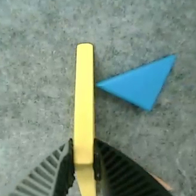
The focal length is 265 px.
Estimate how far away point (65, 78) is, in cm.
13.4
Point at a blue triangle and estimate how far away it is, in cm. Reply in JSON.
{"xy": [140, 82], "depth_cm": 13.2}
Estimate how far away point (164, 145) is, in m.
0.147
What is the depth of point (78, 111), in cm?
12.3
